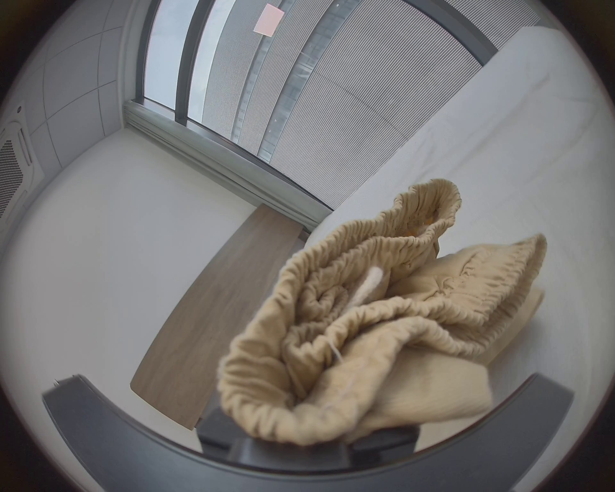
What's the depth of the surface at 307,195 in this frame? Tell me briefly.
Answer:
Maybe 44.3 inches.
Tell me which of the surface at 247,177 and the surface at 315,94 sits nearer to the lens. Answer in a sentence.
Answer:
Pretty sure it's the surface at 315,94.
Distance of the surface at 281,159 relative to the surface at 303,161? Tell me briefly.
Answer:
About 6.7 inches apart.
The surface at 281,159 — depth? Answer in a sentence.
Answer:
The surface at 281,159 sits about 43.3 inches away.
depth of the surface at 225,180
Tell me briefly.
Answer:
Roughly 46.5 inches.
